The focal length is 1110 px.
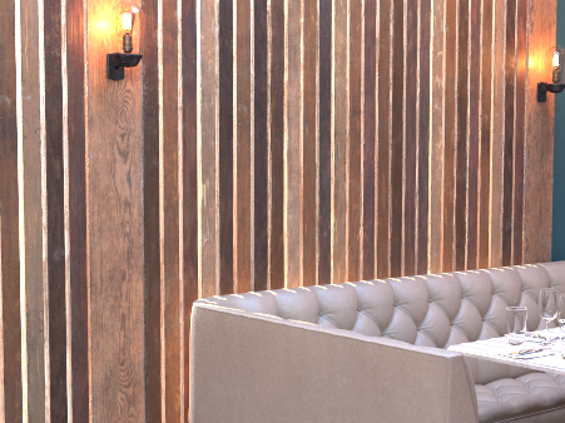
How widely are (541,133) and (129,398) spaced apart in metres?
2.95

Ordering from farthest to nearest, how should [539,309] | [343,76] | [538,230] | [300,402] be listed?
[538,230] > [343,76] > [539,309] > [300,402]

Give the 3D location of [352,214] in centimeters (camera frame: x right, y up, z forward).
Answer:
(35, -2, 553)

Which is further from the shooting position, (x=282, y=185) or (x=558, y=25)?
(x=558, y=25)

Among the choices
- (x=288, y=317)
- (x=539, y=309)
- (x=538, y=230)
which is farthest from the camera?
(x=538, y=230)

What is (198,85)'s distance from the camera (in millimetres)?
4979

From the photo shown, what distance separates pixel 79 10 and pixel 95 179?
0.69 meters

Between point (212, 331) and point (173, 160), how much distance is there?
2.63 ft

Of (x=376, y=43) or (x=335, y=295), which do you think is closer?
(x=335, y=295)

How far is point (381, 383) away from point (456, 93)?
8.50 ft

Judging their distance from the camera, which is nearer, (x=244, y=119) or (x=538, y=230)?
(x=244, y=119)

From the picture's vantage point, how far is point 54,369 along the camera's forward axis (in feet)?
15.1

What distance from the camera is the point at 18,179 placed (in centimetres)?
447

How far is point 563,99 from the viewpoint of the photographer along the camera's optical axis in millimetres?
6555

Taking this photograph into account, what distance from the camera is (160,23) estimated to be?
4840 mm

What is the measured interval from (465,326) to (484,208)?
775 millimetres

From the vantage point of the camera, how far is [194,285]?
16.4ft

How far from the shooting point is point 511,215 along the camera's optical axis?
626 cm

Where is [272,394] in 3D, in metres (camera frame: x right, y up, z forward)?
(-0.04, -0.70, 4.25)

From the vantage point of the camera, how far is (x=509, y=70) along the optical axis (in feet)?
20.3

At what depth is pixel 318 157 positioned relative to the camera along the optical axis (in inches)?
212

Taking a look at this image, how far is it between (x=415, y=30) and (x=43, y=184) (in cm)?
218

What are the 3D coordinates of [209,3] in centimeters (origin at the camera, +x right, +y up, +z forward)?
(-32, 92, 497)
